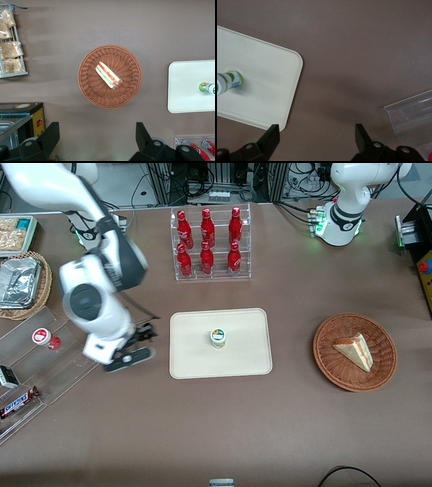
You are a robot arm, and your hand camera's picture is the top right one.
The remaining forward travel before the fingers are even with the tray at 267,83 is 23.8 centimeters.
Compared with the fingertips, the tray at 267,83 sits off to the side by 16.8 centimeters to the left.
